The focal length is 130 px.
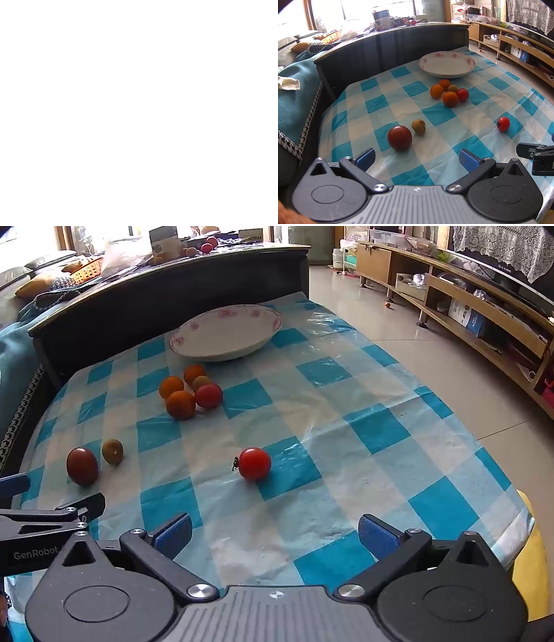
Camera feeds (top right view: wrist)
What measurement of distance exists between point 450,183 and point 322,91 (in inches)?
20.66

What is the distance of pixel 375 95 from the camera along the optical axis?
1.123 ft

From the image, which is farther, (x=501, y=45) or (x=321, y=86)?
(x=501, y=45)

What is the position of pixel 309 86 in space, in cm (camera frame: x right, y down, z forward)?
(-35.6, -11.0, 30.0)

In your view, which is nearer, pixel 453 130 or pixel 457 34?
pixel 453 130

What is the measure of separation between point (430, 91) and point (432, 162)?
6.66 inches

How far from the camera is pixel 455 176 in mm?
175

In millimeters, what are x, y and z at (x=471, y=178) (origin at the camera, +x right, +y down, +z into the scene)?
(32, 35, 66)

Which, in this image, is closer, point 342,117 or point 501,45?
point 342,117

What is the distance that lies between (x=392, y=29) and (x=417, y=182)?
1.524 feet

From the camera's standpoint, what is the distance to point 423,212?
0.04 metres

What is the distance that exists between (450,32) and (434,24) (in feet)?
0.26

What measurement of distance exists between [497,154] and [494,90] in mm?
192

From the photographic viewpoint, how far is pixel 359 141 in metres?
0.24

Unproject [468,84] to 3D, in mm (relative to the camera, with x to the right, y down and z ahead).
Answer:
(144, -99, 329)

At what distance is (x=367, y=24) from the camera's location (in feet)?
2.50

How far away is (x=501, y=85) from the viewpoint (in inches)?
12.25

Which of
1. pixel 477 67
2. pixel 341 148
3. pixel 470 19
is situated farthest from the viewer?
pixel 470 19

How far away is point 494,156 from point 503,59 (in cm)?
146.8

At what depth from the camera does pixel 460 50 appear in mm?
476

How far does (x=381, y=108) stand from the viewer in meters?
0.30

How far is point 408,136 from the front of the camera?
0.21 m

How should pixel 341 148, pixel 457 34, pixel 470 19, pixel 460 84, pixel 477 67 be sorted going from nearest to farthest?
pixel 341 148
pixel 460 84
pixel 477 67
pixel 457 34
pixel 470 19
